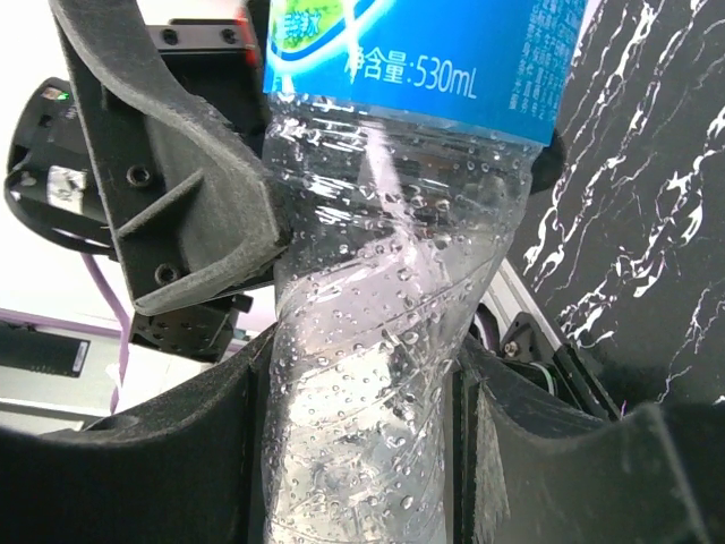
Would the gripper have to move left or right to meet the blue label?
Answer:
right
